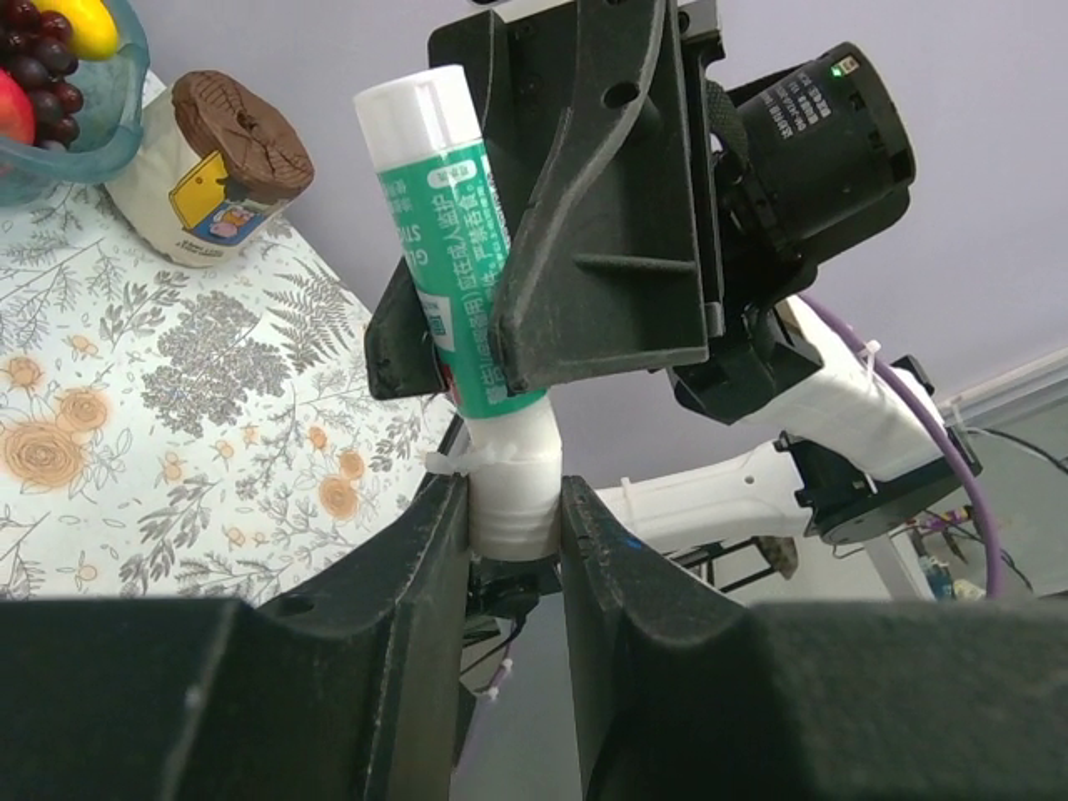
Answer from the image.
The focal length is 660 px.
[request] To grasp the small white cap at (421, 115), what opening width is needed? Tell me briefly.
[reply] Around 12 mm, I'd say.
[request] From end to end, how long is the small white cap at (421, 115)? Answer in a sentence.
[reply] I'd say 18 mm.
